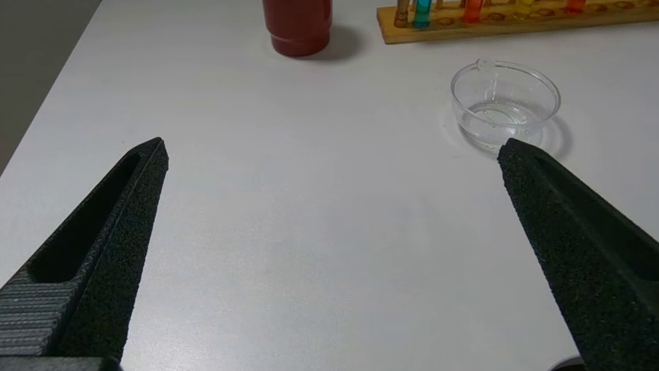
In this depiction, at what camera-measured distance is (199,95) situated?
44.4 cm

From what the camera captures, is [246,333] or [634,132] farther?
[634,132]

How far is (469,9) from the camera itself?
1.620 feet

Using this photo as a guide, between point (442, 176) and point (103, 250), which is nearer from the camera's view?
point (103, 250)

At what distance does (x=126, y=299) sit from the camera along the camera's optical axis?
0.093m

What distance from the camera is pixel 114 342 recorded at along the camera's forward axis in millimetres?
87

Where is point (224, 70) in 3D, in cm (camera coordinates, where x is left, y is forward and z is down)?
(11.8, 46.9, -12.9)

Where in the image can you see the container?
(469, 108)

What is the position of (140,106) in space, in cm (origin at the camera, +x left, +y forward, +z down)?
(19.9, 43.6, -8.4)

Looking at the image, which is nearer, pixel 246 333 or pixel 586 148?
pixel 246 333

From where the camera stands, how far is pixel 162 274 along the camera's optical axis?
0.316 meters

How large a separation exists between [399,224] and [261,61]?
25.6 centimetres

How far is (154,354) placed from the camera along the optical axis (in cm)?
28.0

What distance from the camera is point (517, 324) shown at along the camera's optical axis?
0.290m

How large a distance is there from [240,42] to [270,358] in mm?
368

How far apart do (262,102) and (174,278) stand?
0.660 feet

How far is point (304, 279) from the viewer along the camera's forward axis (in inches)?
12.28

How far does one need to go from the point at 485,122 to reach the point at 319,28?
21.1 cm
